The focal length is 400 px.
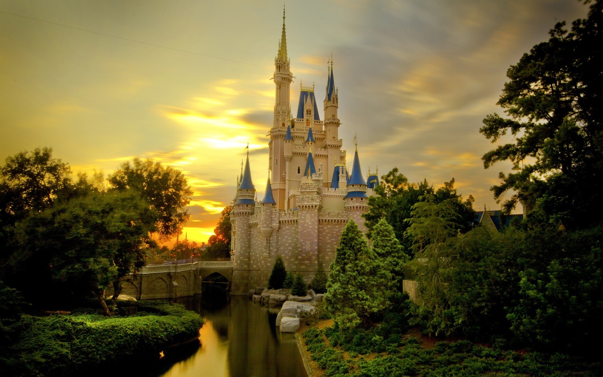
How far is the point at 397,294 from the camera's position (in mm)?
19156

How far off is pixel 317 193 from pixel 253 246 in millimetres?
9481

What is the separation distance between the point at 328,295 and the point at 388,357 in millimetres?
4443

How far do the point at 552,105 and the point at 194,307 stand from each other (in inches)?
1140

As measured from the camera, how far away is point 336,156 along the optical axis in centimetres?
4875

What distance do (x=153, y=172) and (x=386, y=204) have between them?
67.6 feet

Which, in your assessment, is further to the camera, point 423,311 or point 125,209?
point 125,209

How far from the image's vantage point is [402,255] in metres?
21.2

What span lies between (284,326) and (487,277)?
43.2ft

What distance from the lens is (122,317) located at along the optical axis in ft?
58.3

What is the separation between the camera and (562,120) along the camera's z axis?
15555mm

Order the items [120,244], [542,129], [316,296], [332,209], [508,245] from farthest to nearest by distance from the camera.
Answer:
[332,209] > [316,296] > [120,244] > [542,129] > [508,245]

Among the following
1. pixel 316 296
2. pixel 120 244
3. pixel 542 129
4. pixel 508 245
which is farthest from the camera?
pixel 316 296

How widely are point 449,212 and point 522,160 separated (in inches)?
169

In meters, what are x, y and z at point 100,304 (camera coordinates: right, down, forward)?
(-9.70, 5.61, 19.31)

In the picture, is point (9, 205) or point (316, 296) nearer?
point (9, 205)

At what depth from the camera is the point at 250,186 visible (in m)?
44.5

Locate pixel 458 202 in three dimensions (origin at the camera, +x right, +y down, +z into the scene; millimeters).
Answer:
(11117, 992, 28391)

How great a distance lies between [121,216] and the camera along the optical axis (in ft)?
65.2

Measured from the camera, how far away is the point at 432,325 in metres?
14.5

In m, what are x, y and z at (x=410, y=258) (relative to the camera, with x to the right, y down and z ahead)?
(6.22, 4.01, 22.86)

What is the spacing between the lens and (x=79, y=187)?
24047mm
